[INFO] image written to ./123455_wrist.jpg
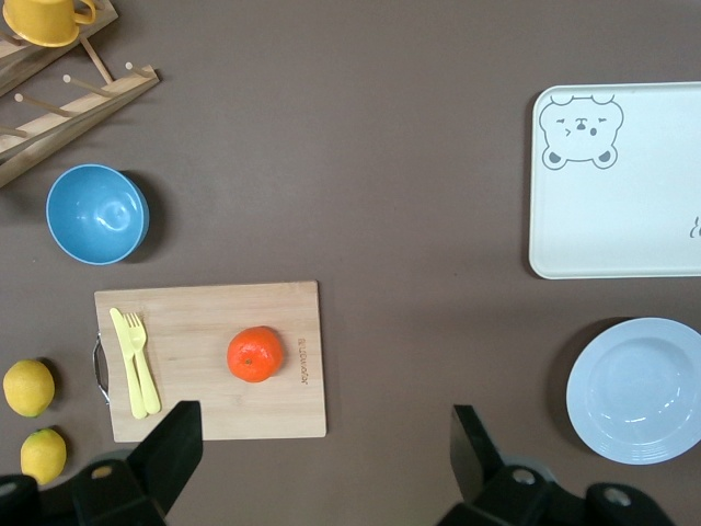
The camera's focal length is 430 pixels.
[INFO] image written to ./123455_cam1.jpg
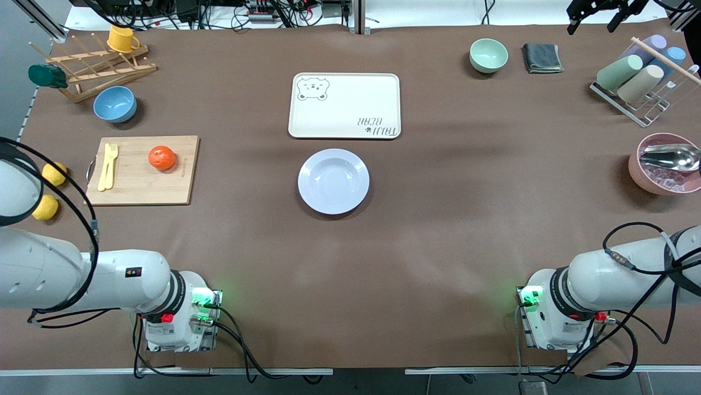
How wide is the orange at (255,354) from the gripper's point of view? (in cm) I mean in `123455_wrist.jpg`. Width-wise, the orange at (255,354) comes in at 7.7 cm.
